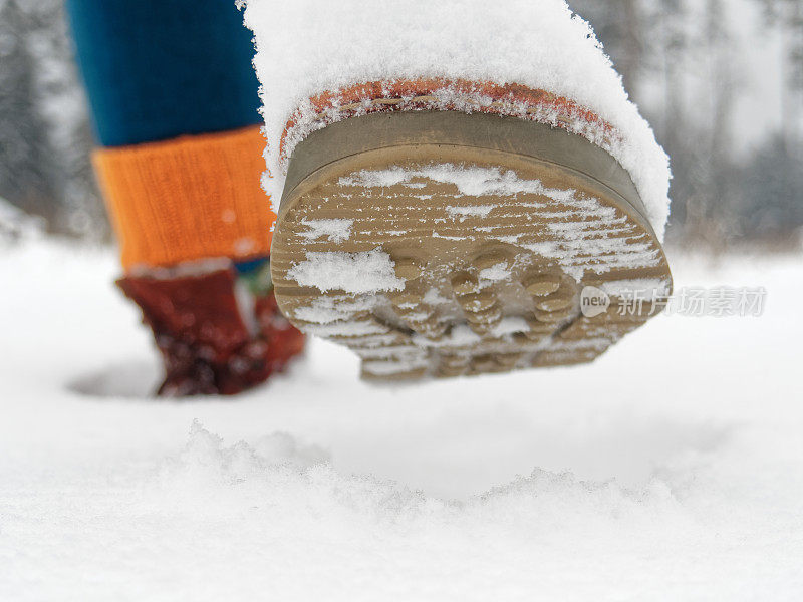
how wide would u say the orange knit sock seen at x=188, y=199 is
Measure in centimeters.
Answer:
11.2
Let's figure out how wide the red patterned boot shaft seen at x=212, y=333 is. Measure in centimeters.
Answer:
9.9
